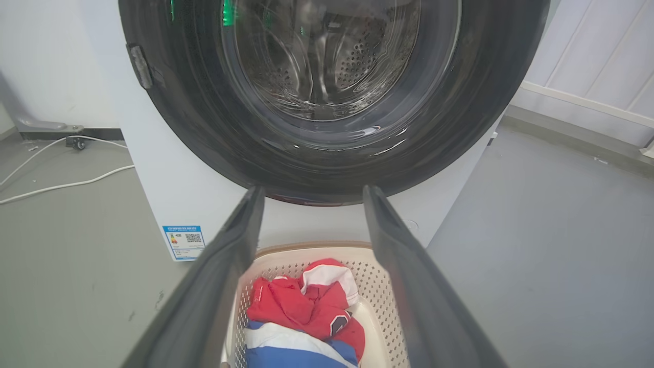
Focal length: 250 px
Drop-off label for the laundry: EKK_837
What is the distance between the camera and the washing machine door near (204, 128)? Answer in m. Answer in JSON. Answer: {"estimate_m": 0.334}
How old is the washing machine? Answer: I can't tell its age from the photo.
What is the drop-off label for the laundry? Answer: EKK_837
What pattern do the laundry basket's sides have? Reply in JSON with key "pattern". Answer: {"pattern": "small holes"}
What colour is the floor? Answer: Grey
